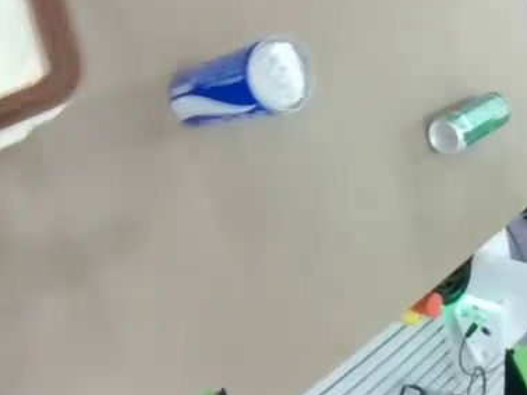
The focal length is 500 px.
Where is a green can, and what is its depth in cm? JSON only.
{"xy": [469, 123], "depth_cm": 60.5}
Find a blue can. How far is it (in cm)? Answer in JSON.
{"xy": [237, 84], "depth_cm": 32.0}
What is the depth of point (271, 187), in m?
0.479
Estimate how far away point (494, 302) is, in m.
0.860
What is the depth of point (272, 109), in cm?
32.4
